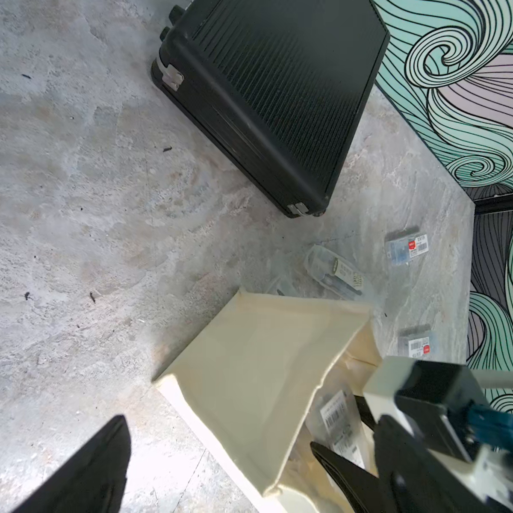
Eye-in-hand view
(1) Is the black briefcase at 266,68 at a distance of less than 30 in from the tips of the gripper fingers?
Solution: yes
